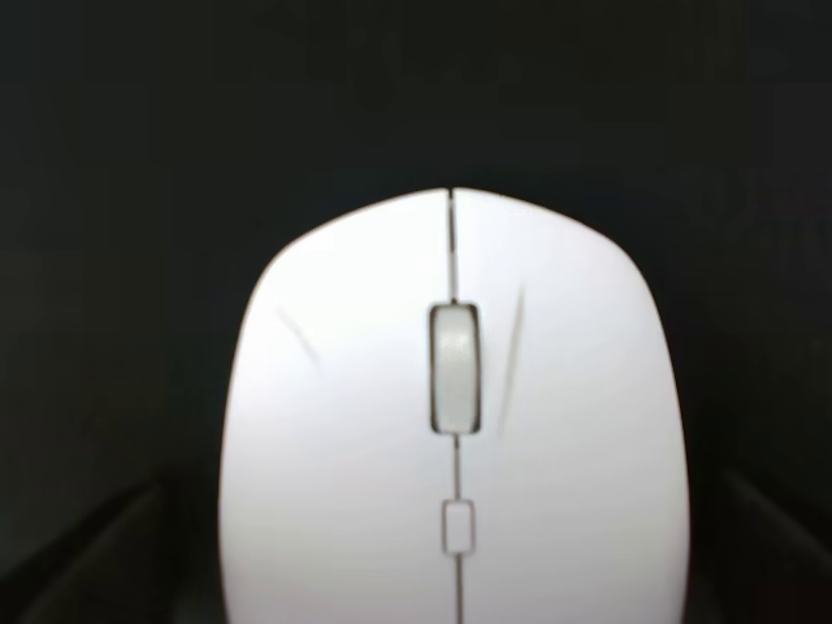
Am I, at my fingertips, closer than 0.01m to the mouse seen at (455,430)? No.
